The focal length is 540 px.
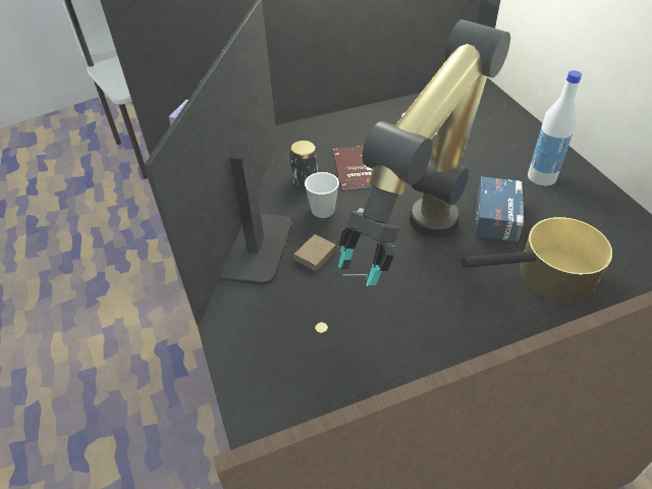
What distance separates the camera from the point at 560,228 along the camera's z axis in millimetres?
1219

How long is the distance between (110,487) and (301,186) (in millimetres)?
1140

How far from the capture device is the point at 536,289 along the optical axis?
116.9cm

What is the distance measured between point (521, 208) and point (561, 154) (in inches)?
8.33

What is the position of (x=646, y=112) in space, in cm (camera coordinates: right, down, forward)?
(76.2, -31.4, 127.1)

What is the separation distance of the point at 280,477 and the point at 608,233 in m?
1.01

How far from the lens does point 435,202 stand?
1.25 metres

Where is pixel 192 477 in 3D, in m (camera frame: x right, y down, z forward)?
(-0.425, 0.740, 1.747)

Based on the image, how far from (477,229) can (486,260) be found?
21.0cm

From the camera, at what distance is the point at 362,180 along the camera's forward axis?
1.45 m

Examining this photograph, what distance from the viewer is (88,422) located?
6.209 feet

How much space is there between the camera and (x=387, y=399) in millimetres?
672

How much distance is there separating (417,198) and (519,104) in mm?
582

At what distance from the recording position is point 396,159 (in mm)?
970

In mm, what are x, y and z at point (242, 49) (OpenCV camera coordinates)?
(-165, -389, 1090)

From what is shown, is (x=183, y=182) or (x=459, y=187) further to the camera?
(x=459, y=187)

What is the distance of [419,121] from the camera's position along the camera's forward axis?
99.9 centimetres

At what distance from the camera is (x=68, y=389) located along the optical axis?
1984mm

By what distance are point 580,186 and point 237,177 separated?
35.61 inches
